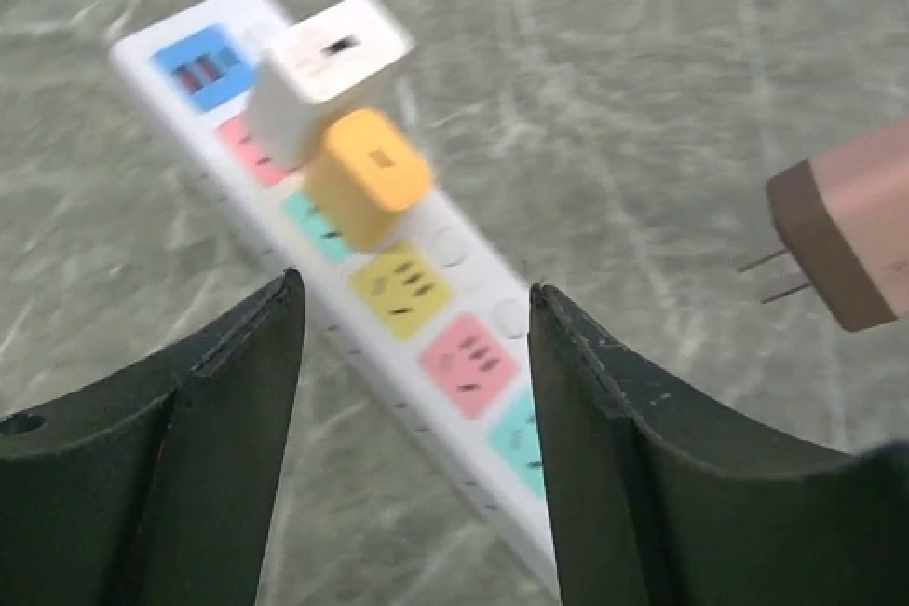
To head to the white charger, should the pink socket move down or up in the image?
Up
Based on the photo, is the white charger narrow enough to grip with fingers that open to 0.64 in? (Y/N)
N
